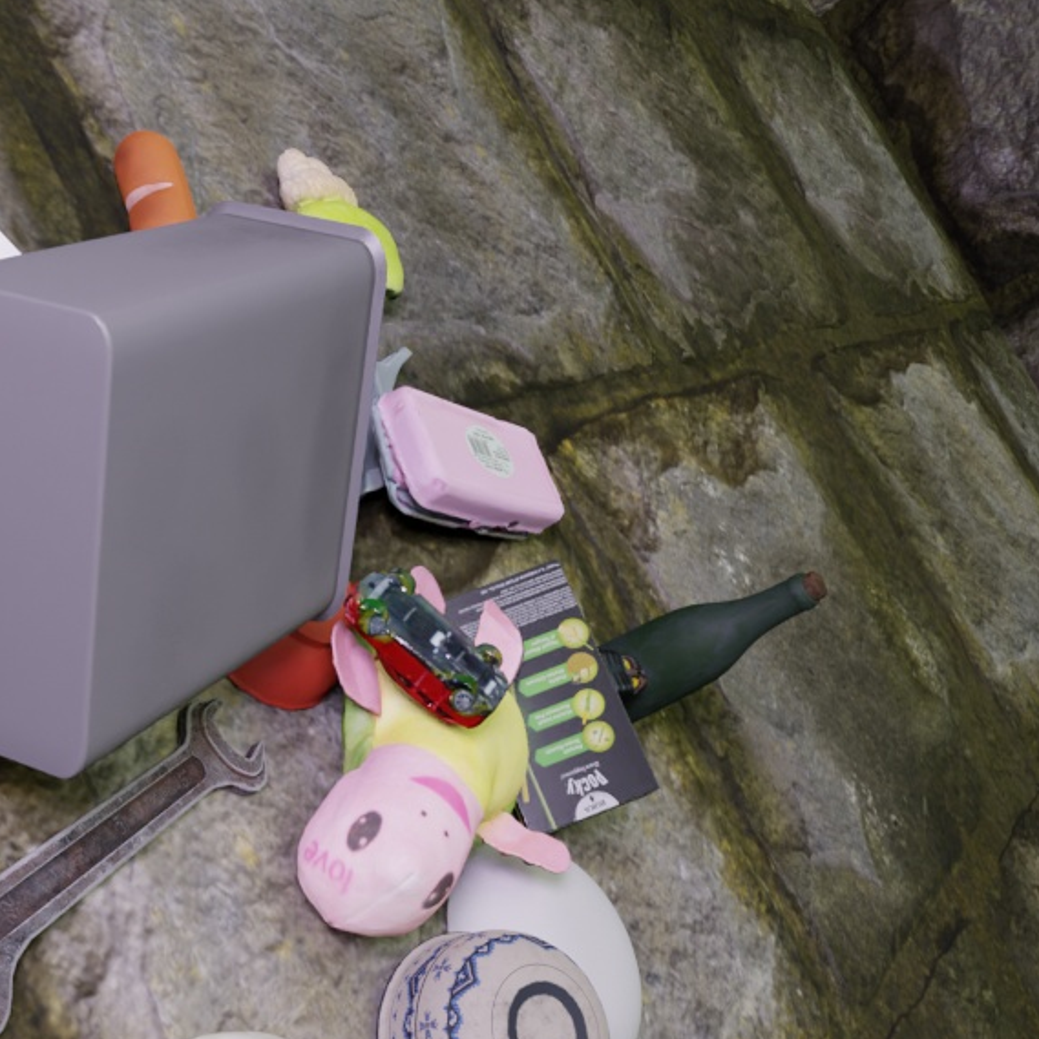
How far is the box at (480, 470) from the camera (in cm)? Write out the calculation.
Edges: (375, 438), (564, 506)
Physical size ≈ 12.7 cm
Apparent size = √((564 - 375)² + (506 - 438)²) = 201 px
Focal length ≈ 1680 px
Depth = focal length · physical size / apparent size = 1680 · 12.7 / 201 = 106.1 cm
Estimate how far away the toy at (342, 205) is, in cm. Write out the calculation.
Edges: (276, 163), (405, 270)
Physical size ≈ 11.0 cm
Apparent size = √((405 - 276)² + (270 - 163)²) = 168 px
Depth = focal length · physical size / apparent size = 1680 · 11.0 / 168 = 110.0 cm
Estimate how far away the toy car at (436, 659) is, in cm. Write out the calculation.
Edges: (353, 588), (497, 708)
Physical size ≈ 9.1 cm
Apparent size = √((497 - 353)² + (708 - 588)²) = 187 px
Depth = focal length · physical size / apparent size = 1680 · 9.1 / 187 = 81.8 cm
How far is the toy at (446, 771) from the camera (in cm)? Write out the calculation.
Edges: (349, 625), (349, 934)
Physical size ≈ 16.1 cm
Apparent size = 934 - 625 = 309 px
Depth = focal length · physical size / apparent size = 1680 · 16.1 / 309 = 87.5 cm
